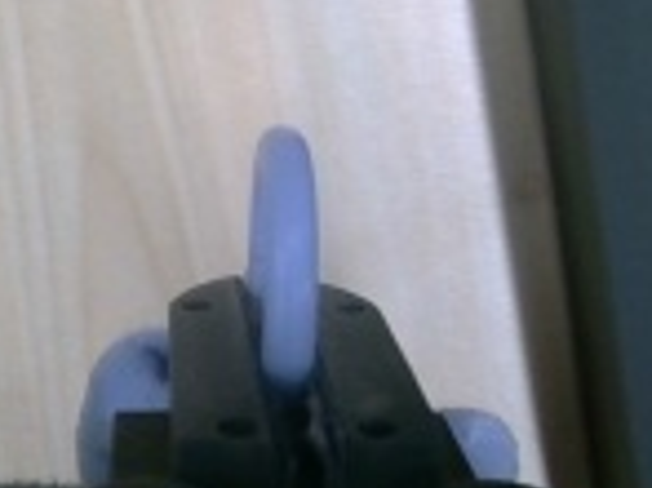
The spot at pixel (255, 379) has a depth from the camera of 88 millimeters.
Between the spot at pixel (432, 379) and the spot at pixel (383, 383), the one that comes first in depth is the spot at pixel (383, 383).
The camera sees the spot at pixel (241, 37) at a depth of 182 millimeters.
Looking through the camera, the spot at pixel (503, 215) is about 188 millimeters away.
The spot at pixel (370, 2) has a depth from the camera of 183 millimeters.
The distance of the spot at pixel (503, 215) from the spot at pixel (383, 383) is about 103 millimeters.
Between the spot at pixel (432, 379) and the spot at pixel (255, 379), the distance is 107 millimeters.
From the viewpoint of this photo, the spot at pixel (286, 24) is 183 millimeters away.
